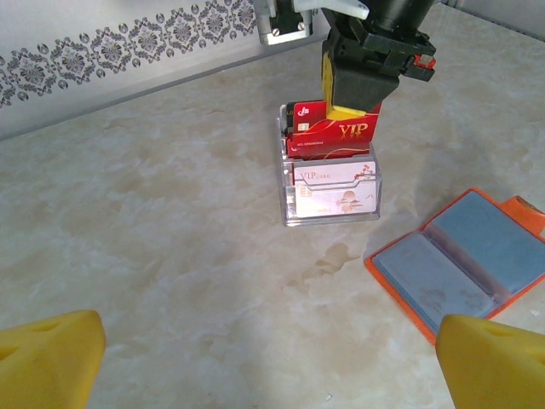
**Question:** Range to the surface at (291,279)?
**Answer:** Approximately 328 mm.

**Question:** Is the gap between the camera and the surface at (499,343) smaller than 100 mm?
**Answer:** Yes.

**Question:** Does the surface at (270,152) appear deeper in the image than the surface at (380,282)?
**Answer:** Yes.

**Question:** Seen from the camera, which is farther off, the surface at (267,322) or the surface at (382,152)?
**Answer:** The surface at (382,152).

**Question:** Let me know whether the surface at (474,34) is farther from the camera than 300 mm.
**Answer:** Yes.

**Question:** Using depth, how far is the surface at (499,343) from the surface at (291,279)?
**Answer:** Approximately 261 mm.

